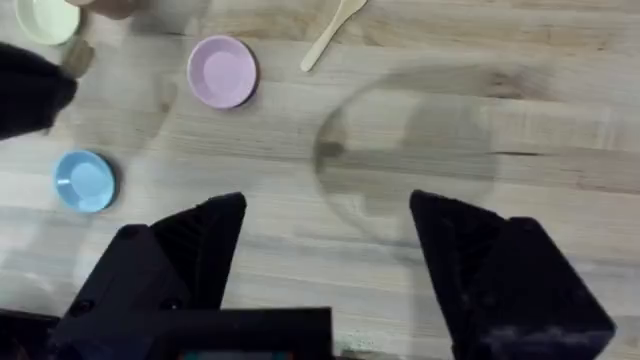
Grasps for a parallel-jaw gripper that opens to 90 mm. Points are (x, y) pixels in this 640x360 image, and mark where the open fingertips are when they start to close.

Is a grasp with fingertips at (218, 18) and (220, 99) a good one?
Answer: No

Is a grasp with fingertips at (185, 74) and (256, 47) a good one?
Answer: Yes

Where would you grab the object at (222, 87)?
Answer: [[217, 112], [233, 33]]

